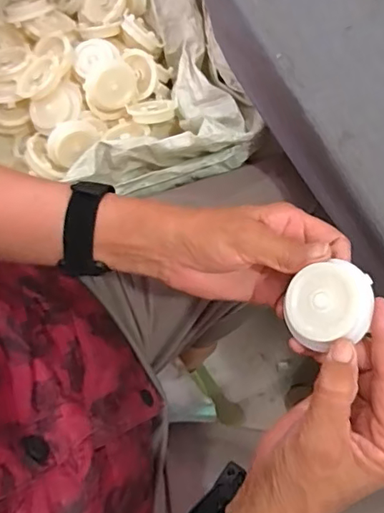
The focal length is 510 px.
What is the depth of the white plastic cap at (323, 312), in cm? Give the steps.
Opposite edges: (282, 309), (374, 308)
True span: about 5.9 cm
Apparent span = sqrt((374 - 282)^2 + (309 - 308)^2) = 92 px
Distance from the camera = focal length * true span / apparent span = 510 * 5.9 / 92 = 32.7 cm
